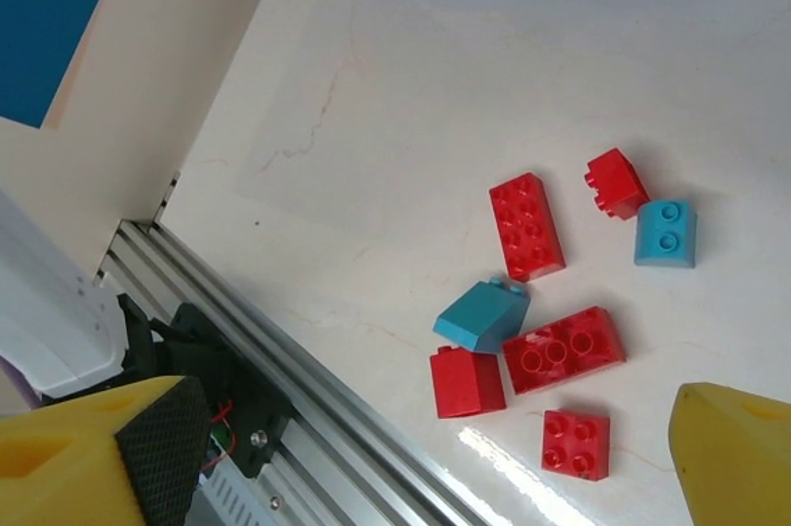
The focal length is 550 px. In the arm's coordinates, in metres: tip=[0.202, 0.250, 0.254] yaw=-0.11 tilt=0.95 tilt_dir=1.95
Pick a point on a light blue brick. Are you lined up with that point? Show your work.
Light blue brick: at (664, 223)
Spot straight below the gripper: (693, 402)
Gap right in the picture ≈ 0.003 m
Gap up in the picture ≈ 0.090 m
Picture right, in the arm's axes = (cos(yaw), sin(yaw)) = (cos(-0.11), sin(-0.11)) = (0.994, -0.110)
Picture up, in the arm's axes = (-sin(yaw), cos(yaw)) = (0.110, 0.994)
Move = gap right · picture right + gap up · picture up = 0.003 · (0.994, -0.110) + 0.090 · (0.110, 0.994) = (0.013, 0.089) m
New position = tip + move = (0.202, 0.250) + (0.013, 0.089) = (0.215, 0.339) m
Distance to move = √(0.013² + 0.089²) = 0.090 m
Lined up (within 0.02 m)? 0.090 ≥ 0.02, so no
